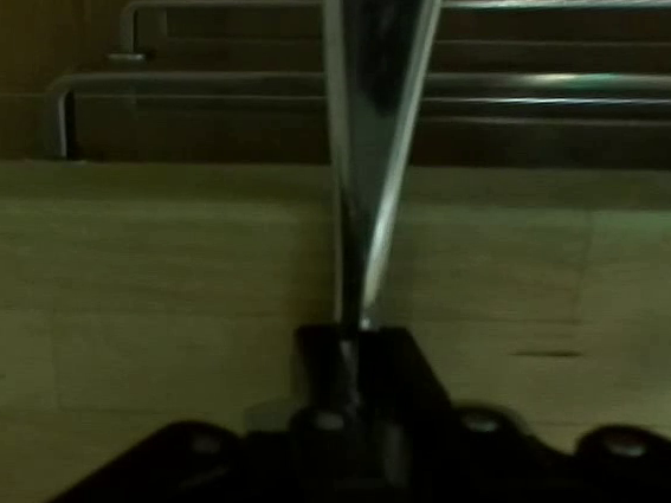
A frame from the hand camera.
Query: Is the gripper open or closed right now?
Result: It looks closed around the narrow end of a shiny metal object.
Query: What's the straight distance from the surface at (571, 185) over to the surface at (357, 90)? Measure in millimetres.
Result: Around 47mm, point to point.
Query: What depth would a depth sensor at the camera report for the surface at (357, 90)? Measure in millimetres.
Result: That's 152mm.
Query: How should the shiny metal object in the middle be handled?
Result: Keep a firm, steady grip on its narrow end so that it doesn't twist or slip.
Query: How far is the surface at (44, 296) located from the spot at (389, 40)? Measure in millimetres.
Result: It comes to 77mm.
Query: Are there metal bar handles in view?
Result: Yes, near the top.
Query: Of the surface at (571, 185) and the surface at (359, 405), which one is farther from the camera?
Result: The surface at (571, 185), I'd say.
